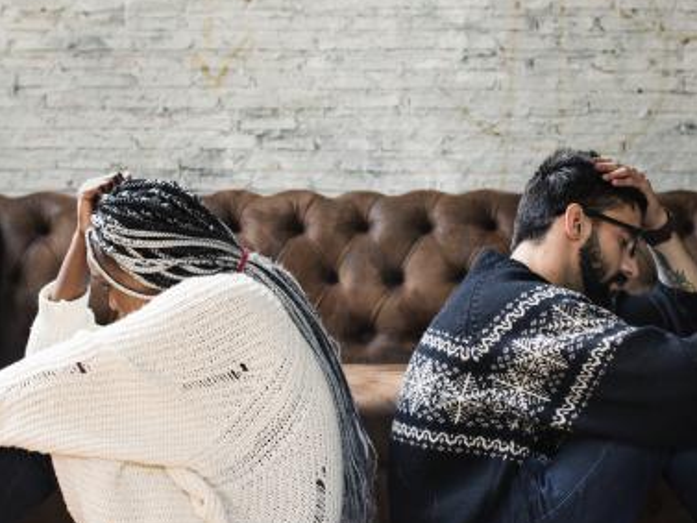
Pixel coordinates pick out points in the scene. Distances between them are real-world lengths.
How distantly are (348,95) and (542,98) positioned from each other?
0.58 metres

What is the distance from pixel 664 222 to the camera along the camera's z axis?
203cm

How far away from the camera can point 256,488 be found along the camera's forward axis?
1616 millimetres

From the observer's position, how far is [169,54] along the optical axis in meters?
3.28

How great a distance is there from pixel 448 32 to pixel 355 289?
0.91 metres

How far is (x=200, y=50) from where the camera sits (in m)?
3.28

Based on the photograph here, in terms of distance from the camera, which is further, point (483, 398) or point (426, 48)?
point (426, 48)

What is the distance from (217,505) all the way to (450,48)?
2010 millimetres

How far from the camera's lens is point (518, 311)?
5.38ft

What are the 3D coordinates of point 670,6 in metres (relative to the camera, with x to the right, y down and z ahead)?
(0.96, -0.76, 3.24)

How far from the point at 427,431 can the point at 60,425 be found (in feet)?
1.84

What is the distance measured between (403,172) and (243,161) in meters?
0.48

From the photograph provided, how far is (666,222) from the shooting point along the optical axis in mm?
2035

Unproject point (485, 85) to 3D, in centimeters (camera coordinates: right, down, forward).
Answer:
(41, -53, 325)

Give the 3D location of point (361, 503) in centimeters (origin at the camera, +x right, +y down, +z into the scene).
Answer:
(2, 42, 185)

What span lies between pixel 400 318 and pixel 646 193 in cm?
107

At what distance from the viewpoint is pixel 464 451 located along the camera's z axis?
1685 mm

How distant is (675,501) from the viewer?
228 cm

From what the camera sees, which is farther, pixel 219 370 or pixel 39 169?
pixel 39 169

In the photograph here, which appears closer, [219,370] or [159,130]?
[219,370]

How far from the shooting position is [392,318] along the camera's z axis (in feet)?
9.29
